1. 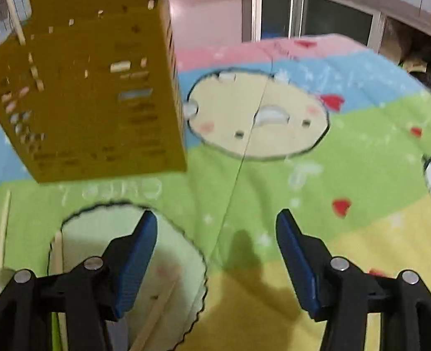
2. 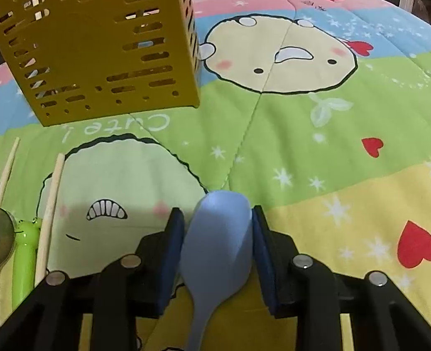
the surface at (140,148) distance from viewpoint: 15.9 cm
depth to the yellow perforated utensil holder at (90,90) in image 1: 14.5 cm
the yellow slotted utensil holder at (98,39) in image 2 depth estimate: 13.6 cm
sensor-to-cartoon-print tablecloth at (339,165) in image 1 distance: 18.9 cm
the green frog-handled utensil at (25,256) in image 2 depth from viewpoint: 11.3 cm
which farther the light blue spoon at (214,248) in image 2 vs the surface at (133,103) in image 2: The surface at (133,103) in image 2
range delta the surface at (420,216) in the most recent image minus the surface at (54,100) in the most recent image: -6.9 cm
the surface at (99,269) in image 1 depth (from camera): 7.6 cm
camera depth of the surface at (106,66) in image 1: 13.5 cm
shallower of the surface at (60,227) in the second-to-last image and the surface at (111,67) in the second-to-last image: The surface at (111,67) in the second-to-last image
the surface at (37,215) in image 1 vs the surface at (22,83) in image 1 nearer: The surface at (22,83) in image 1
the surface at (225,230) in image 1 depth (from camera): 16.8 cm
